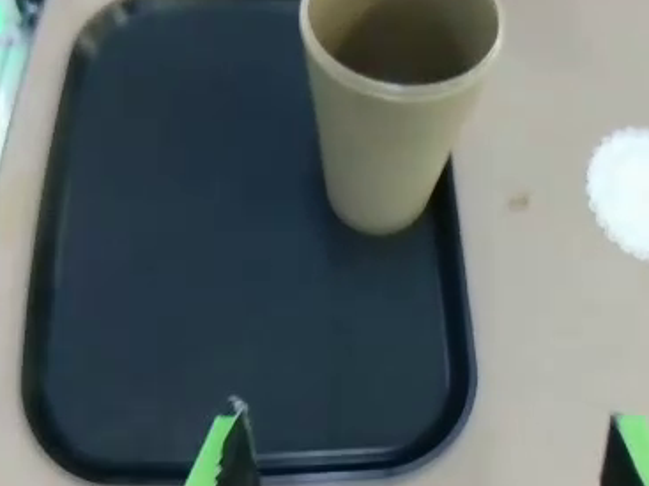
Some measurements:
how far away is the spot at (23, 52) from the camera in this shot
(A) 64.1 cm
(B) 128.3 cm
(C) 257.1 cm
A

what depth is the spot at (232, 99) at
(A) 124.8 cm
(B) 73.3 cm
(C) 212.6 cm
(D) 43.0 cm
D

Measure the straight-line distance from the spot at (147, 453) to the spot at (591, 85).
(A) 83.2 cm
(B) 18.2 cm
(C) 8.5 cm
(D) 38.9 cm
D

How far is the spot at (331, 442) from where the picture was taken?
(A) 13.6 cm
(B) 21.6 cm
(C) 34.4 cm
C

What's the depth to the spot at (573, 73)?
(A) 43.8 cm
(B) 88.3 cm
A

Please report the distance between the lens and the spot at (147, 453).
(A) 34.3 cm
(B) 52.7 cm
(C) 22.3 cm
A

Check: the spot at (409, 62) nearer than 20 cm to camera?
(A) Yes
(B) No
B

